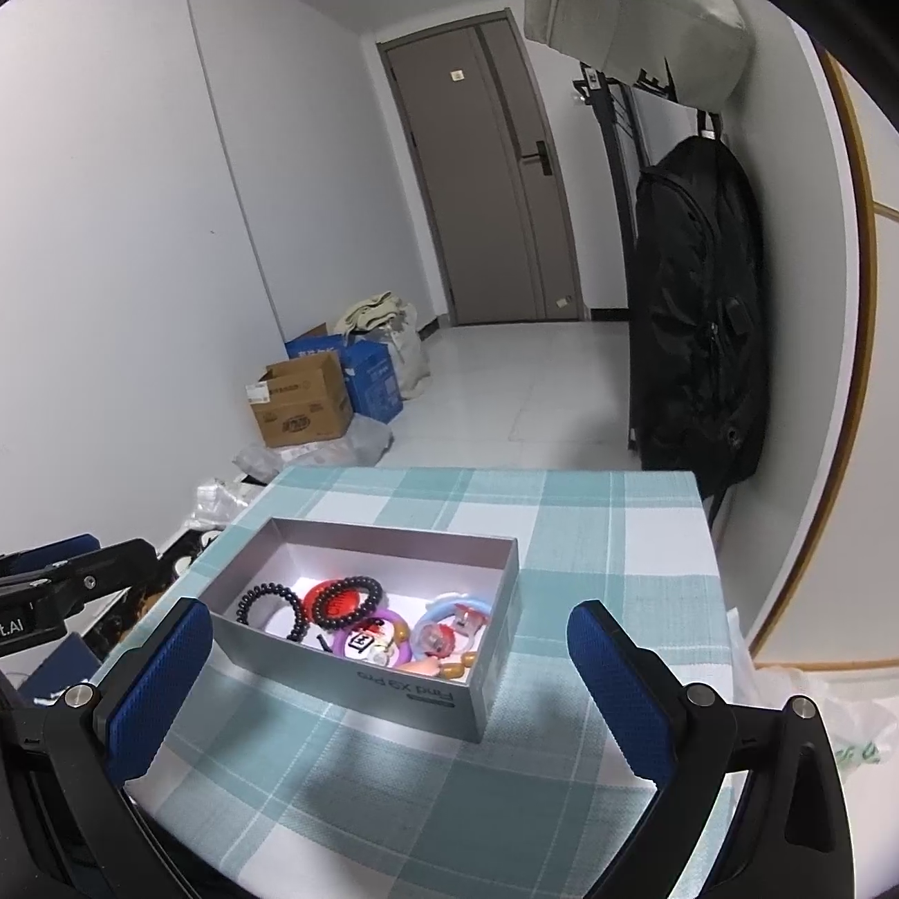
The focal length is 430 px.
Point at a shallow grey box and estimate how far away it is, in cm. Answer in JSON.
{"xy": [413, 563], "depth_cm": 27.1}
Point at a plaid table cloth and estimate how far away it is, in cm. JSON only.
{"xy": [298, 794], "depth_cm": 17.9}
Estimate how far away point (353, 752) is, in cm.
19.7
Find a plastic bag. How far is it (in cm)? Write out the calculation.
Pixel: (367, 438)
Edge pixels: (234, 461), (391, 436)
Span in pixels = √((391 − 234)² + (461 − 436)²) = 159 px
True span ≈ 50.6 cm
Distance = focal length × true span / span in pixels = 430 × 50.6 / 159 = 136.8 cm
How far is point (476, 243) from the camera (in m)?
2.21
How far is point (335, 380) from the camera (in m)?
1.25
